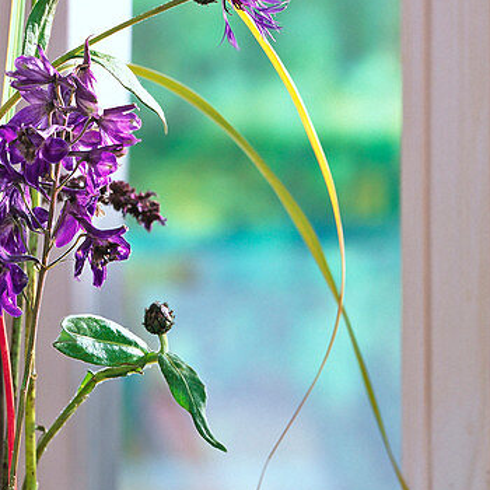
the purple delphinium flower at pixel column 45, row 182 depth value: 955 mm
